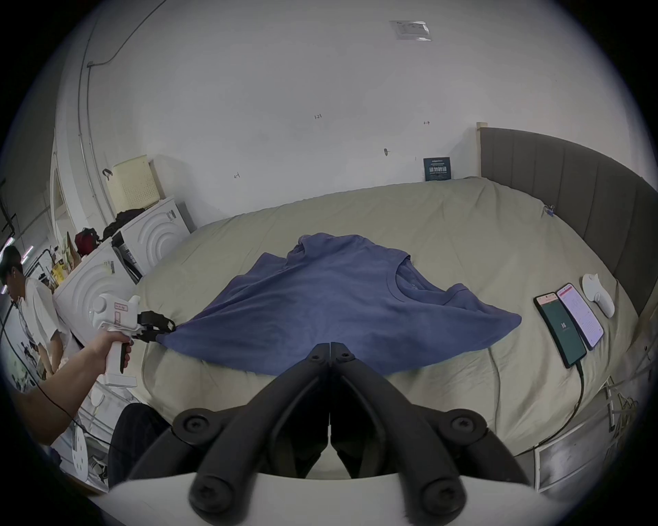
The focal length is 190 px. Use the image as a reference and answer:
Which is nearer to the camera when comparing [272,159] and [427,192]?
[427,192]

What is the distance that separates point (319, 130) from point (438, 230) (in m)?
0.890

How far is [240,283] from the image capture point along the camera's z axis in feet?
1.621

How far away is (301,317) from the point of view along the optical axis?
1.177ft

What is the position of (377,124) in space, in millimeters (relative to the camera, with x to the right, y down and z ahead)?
(270, -775, 889)

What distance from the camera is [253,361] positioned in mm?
299

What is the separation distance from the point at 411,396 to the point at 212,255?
2.728ft

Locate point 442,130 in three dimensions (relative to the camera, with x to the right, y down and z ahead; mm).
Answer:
(658, -770, 826)

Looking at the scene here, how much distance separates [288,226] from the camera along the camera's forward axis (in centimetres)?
78.2

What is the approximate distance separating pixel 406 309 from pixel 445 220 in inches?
15.54

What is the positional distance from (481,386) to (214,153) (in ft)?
5.425

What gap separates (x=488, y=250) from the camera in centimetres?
37.1

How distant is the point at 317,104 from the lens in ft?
2.804

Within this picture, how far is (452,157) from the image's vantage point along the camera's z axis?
0.906 meters

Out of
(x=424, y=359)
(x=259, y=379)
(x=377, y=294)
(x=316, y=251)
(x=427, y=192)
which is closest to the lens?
(x=424, y=359)

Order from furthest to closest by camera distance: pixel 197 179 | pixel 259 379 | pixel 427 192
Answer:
pixel 197 179, pixel 427 192, pixel 259 379

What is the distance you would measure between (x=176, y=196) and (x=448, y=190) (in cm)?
198.7

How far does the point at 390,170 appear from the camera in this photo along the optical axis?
40.78 inches

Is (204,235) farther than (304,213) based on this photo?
Yes

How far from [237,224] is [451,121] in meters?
1.393

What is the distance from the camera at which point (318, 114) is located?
2.921 ft

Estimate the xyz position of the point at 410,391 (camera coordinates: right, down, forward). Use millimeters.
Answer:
(110, 175, 212)

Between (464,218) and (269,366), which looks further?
(464,218)
